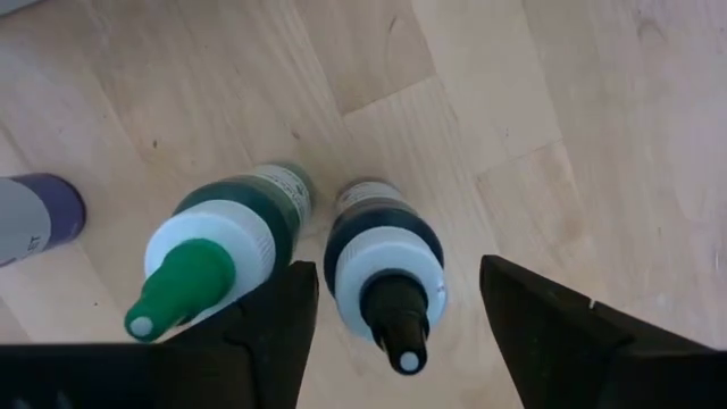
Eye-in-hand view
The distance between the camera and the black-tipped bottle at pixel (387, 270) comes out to 85 millimetres.
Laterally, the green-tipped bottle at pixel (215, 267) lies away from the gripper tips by 41 millimetres to the left.
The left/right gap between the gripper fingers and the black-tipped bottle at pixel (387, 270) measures 5 millimetres to the left.
